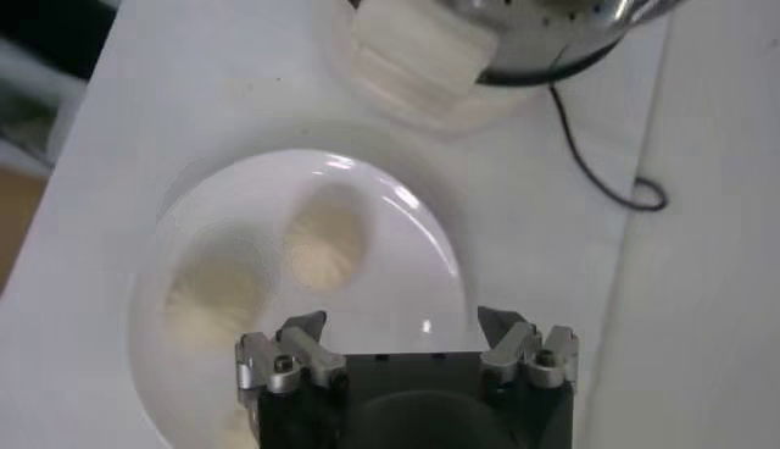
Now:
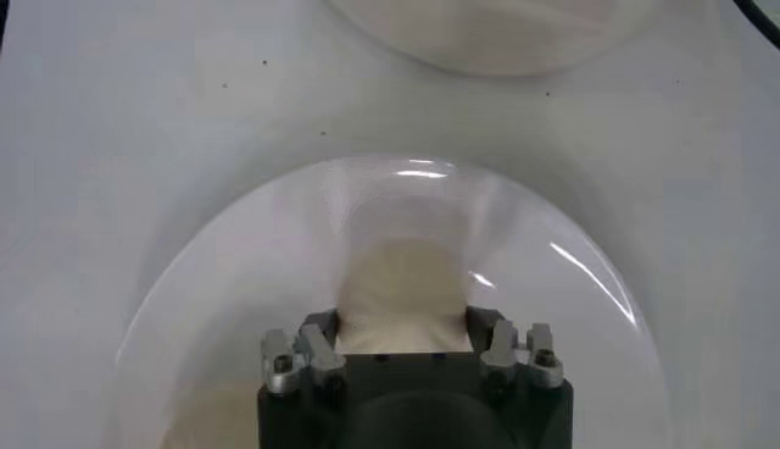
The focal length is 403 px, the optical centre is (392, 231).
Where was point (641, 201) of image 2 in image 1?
[485, 221]
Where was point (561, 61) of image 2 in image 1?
[457, 126]
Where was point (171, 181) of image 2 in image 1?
[201, 137]
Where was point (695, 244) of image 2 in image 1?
[510, 253]
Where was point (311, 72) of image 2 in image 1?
[305, 93]
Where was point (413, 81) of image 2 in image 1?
[366, 114]
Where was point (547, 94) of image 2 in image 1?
[445, 143]
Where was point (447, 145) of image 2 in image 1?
[377, 158]
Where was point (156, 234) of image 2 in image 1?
[185, 167]
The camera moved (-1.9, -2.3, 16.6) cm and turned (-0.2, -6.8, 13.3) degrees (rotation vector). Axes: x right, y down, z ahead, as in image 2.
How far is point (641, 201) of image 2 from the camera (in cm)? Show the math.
In image 1: (485, 221)
Lens distortion: small
Corrected for the turn = (485, 221) rotated by (0.2, 6.8, -13.3) degrees = (531, 192)
Shift in x = 531 − 641 = -110 px
Pixels from centre = 531 − 392 = 139 px
Depth = (focal length × move right − pixels from centre × move ahead) / shift = (403 × (-1.9) − 139 × 16.6) / (-110) = (-765.7 − 2307.4) / (-110) = -3073.1 / (-110) = 27.9 cm
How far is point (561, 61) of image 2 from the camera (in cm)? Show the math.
In image 1: (457, 126)
Lens distortion: small
Corrected for the turn = (457, 126) rotated by (0.2, 6.8, -13.3) degrees = (480, 104)
Shift in x = 480 − 561 = -81 px
Pixels from centre = 480 − 392 = 88 px
Depth = (focal length × move right − pixels from centre × move ahead) / shift = (403 × (-1.9) − 88 × 16.6) / (-81) = (-765.7 − 1460.8) / (-81) = -2226.5 / (-81) = 27.5 cm
